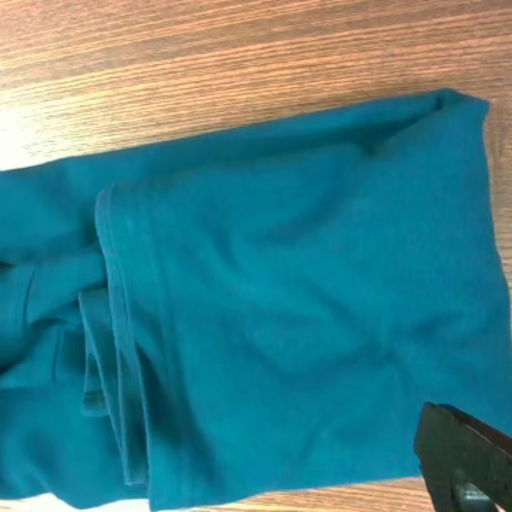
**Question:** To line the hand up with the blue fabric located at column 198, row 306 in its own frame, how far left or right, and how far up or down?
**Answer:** left by 0.5 centimeters / down by 5.0 centimeters

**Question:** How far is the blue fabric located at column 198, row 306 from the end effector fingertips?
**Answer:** approximately 13.9 centimeters

